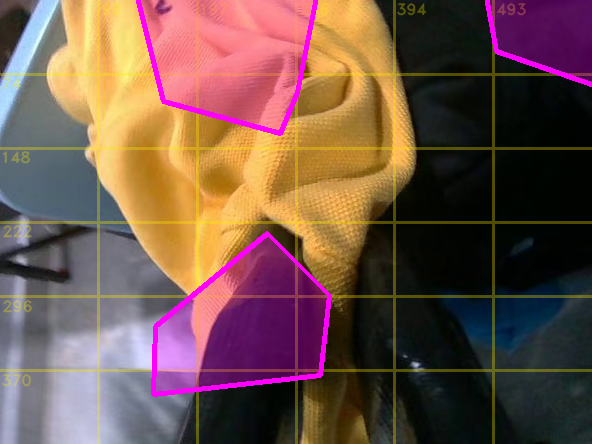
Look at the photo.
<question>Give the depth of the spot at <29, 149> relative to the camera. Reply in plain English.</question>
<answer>0.244 m or so.</answer>
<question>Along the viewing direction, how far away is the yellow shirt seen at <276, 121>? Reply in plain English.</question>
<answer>Depth: 0.086 m.</answer>
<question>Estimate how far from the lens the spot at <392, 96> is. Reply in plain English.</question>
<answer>Looks like 0.097 m.</answer>
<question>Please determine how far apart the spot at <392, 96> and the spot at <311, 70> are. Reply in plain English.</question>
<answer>Best guess: 0.023 m.</answer>
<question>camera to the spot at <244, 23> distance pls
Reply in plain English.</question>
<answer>The spot at <244, 23> sits about 0.120 m away.</answer>
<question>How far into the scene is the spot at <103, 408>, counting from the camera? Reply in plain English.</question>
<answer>Estimated at 0.950 m.</answer>
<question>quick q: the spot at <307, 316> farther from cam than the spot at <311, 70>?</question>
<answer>No.</answer>
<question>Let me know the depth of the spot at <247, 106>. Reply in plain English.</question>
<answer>Its depth is about 0.106 m.</answer>
